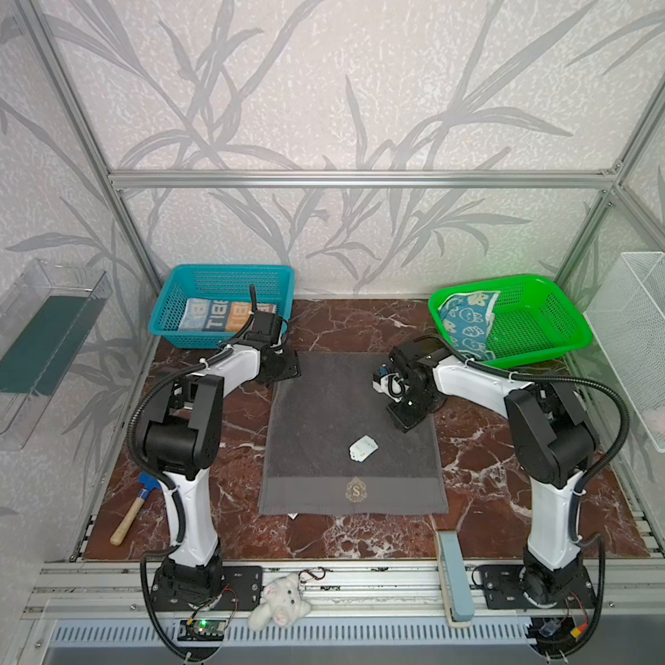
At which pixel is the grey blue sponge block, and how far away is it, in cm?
(460, 594), 69.8 cm
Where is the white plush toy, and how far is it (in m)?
(283, 600), 0.707 m
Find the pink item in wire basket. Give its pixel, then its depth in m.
(662, 420), 0.738 m
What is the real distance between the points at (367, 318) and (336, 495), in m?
0.52
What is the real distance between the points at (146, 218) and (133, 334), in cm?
31.7
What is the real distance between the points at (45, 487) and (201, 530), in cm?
39.9
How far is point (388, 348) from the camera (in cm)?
112.4
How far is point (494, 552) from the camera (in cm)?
79.7
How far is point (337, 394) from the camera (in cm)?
101.6
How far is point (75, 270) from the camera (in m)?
0.88
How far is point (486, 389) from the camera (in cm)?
61.8
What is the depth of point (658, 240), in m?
0.83
